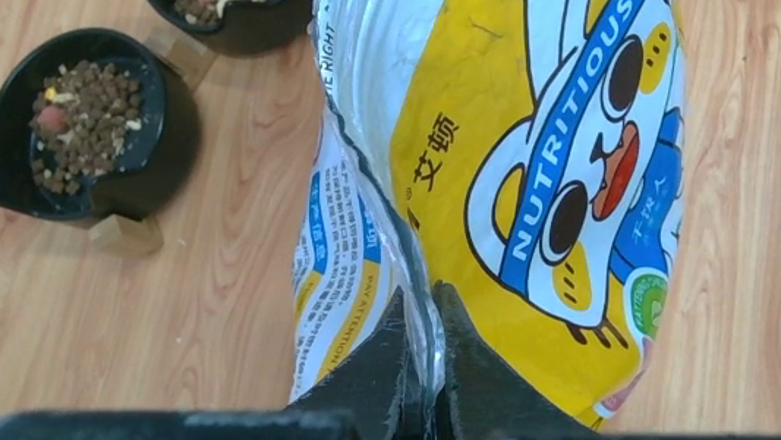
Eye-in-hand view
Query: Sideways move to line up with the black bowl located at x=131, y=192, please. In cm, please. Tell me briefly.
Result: Roughly 18.4 cm left for the black bowl located at x=131, y=192.
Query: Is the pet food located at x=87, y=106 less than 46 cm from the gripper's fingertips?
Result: yes
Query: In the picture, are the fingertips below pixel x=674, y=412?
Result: No.
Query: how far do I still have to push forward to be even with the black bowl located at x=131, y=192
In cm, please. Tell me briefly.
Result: 17.5 cm ahead.
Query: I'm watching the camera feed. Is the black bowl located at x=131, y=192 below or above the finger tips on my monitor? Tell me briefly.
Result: The black bowl located at x=131, y=192 appears above the finger tips in the picture.
